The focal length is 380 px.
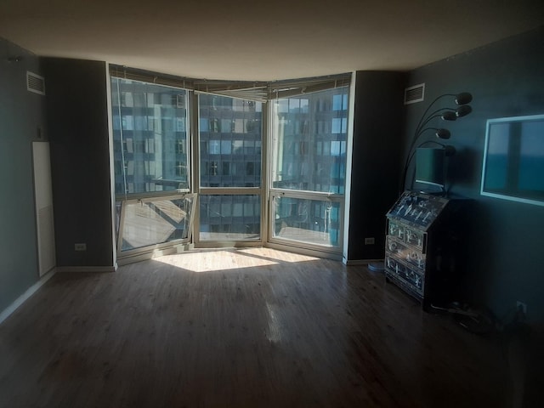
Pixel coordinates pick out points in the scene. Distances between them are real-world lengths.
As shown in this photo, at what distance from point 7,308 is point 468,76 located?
4.74 meters

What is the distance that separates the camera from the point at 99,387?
94.8 inches

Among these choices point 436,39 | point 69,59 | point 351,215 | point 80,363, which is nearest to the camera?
point 80,363

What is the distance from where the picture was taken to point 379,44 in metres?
3.47

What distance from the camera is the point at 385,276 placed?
14.8 ft

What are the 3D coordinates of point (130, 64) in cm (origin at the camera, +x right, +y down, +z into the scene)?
(-164, -162, 441)

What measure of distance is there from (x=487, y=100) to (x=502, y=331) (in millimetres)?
1993

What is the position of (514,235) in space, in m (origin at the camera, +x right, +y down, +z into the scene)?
(1.97, 0.26, 3.09)

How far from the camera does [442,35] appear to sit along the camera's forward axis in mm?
3152

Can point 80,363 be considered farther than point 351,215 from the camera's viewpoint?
No

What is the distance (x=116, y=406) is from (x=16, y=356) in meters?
1.06

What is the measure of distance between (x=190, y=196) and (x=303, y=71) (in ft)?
7.72

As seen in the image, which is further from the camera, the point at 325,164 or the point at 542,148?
the point at 325,164

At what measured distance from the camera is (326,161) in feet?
17.3

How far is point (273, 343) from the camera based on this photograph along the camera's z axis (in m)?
2.98

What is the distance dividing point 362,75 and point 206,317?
340 cm

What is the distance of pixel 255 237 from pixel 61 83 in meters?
3.30

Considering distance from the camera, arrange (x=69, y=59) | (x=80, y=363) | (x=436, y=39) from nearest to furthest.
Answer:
(x=80, y=363), (x=436, y=39), (x=69, y=59)

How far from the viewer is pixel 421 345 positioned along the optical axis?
300 centimetres

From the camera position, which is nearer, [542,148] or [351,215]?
[542,148]

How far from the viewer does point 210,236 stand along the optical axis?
5859 mm

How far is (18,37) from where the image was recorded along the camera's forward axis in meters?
3.34

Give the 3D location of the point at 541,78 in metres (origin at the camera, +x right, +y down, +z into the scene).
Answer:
(2.02, -0.94, 2.85)
